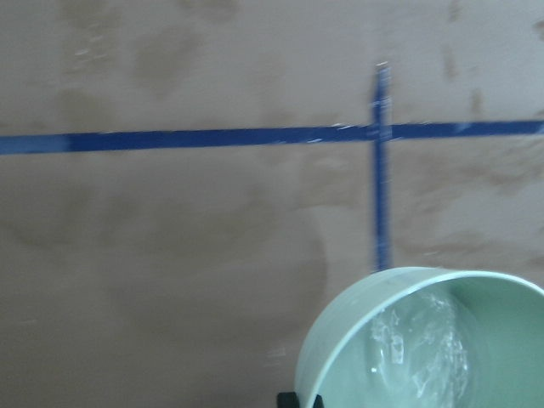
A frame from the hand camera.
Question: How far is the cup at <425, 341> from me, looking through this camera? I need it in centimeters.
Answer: 20.0

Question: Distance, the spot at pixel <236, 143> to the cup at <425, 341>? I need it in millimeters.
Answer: 149

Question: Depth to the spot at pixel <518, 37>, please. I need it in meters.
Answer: 0.274

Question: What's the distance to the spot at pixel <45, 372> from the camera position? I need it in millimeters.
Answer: 216

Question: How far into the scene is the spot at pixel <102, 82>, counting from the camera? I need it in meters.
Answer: 0.217

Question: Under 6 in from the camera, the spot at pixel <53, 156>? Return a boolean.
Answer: False

